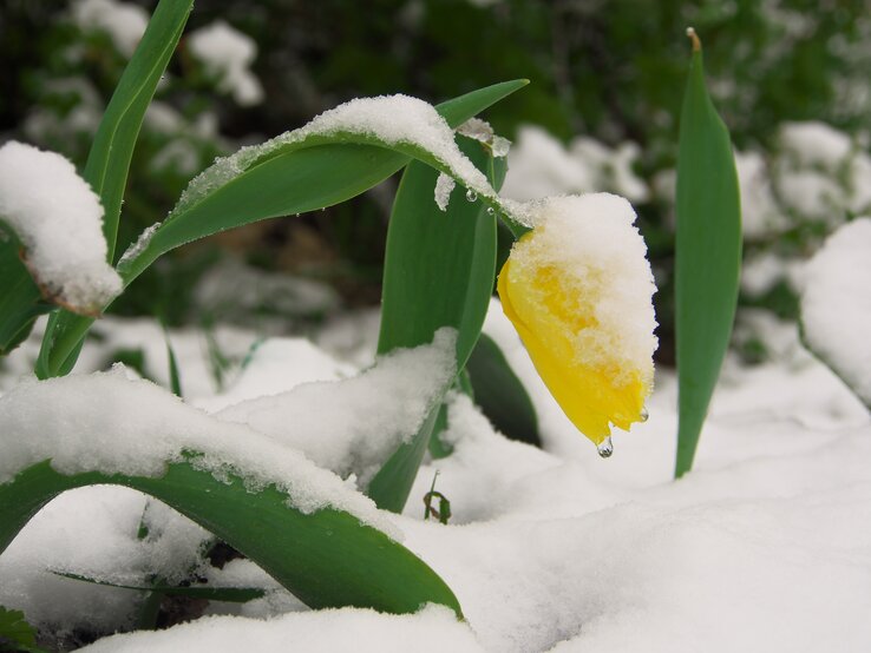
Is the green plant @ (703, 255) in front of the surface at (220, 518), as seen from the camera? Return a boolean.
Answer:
False
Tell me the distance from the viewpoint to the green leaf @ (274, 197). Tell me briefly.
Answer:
35.4 cm or so.
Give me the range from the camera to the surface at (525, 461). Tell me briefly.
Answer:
Approximately 49.8 cm.
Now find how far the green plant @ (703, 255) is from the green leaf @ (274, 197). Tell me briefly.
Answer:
approx 17.5 cm
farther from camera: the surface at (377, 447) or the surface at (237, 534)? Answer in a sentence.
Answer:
That would be the surface at (377, 447).
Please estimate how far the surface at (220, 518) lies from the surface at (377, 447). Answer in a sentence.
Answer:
They're about 8.7 cm apart.
